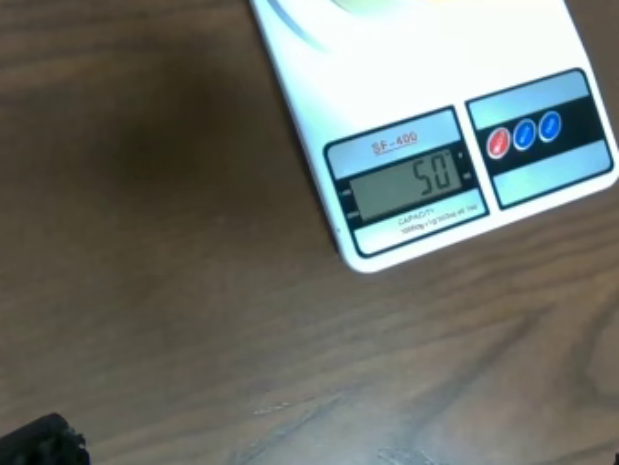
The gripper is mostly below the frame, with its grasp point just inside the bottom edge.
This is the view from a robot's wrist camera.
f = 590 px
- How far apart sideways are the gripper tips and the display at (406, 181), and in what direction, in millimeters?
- 23 mm to the right
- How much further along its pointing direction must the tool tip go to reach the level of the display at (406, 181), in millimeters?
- approximately 191 mm
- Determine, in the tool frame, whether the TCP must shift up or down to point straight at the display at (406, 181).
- down
